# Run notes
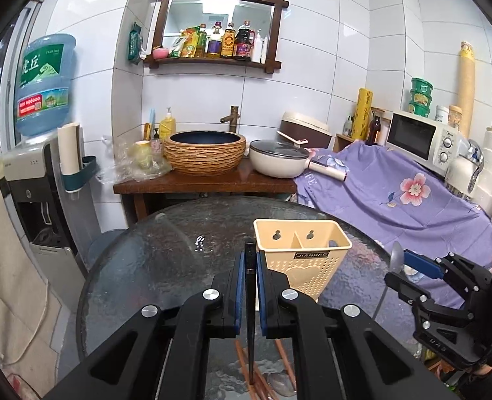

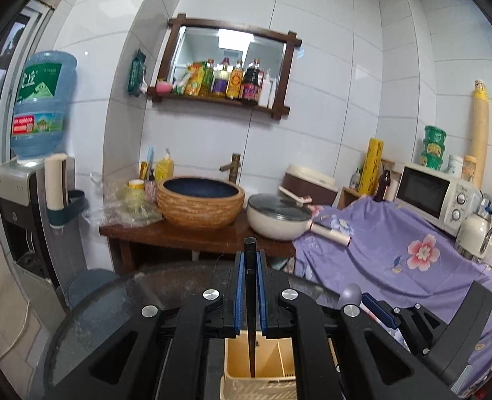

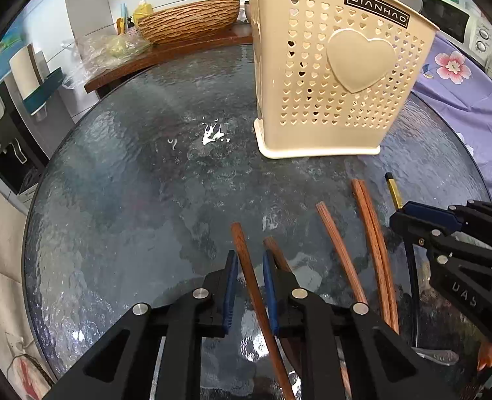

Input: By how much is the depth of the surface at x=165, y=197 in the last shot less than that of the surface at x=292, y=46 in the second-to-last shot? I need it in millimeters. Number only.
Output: 723
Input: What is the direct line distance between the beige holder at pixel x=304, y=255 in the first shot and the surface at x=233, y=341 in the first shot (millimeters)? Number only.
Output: 181
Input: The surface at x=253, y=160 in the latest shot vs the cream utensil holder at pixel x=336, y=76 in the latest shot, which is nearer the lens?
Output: cream utensil holder at pixel x=336, y=76 in the latest shot
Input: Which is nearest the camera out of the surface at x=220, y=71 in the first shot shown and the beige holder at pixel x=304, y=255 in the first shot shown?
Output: beige holder at pixel x=304, y=255 in the first shot shown
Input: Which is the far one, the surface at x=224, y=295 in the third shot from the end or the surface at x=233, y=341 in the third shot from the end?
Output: surface at x=233, y=341 in the third shot from the end
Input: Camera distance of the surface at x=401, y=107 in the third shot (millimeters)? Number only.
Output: 125
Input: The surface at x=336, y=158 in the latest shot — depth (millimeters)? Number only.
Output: 176
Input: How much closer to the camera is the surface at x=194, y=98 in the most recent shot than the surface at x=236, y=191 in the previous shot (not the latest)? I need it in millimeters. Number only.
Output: 660
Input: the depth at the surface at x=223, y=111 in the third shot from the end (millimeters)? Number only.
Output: 1083
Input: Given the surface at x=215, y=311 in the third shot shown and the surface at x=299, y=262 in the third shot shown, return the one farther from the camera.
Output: surface at x=299, y=262 in the third shot shown
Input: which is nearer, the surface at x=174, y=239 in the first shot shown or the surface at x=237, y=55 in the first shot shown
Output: surface at x=174, y=239 in the first shot shown
